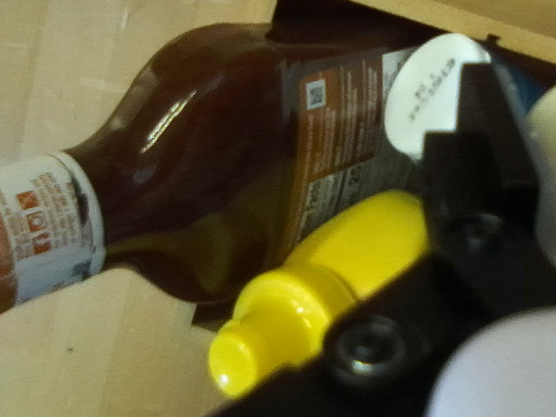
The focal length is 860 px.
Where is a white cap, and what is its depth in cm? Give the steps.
Position in the image: (426, 88)
Edge pixels: (400, 151), (459, 35)
Span in pixels = sqrt((459 - 400)**2 + (151 - 35)**2) = 130 px
True span ~ 4.0 cm
Distance from the camera = focal length * true span / span in pixels = 860 * 4.0 / 130 = 26.5 cm
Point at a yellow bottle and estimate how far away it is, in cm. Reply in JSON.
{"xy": [366, 245], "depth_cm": 26.4}
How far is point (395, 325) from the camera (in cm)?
11.2
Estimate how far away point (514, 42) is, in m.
0.26
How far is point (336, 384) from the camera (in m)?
0.11
